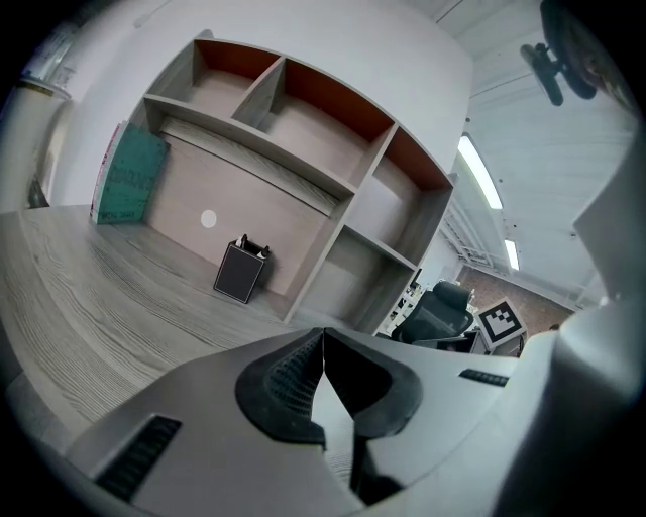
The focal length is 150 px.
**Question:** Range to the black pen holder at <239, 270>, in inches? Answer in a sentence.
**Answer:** Seen from the camera, the black pen holder at <239, 270> lies at a depth of 12.0 inches.

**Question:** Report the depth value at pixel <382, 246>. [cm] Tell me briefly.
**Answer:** In camera coordinates, pixel <382, 246> has a depth of 34.0 centimeters.

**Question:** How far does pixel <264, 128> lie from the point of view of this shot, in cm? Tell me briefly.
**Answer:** In camera coordinates, pixel <264, 128> has a depth of 33.0 centimeters.

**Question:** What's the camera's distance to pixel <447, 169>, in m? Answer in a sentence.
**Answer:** From the viewpoint of this photo, pixel <447, 169> is 0.472 meters away.

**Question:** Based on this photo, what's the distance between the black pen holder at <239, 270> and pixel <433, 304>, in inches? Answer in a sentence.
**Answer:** The estimated distance from pixel <433, 304> to the black pen holder at <239, 270> is 57.4 inches.

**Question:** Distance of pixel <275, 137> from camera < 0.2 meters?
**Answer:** no

